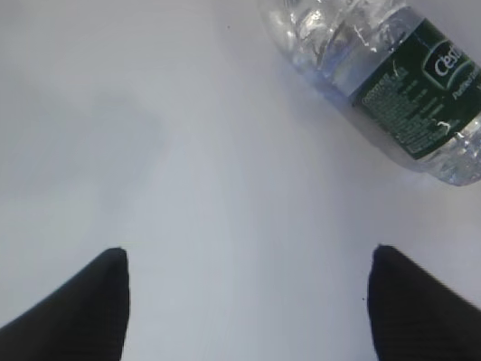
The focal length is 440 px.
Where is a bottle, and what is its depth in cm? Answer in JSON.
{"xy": [394, 77], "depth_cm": 23.3}
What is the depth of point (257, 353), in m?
0.29
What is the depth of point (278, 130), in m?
0.29
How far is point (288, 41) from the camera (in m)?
0.29
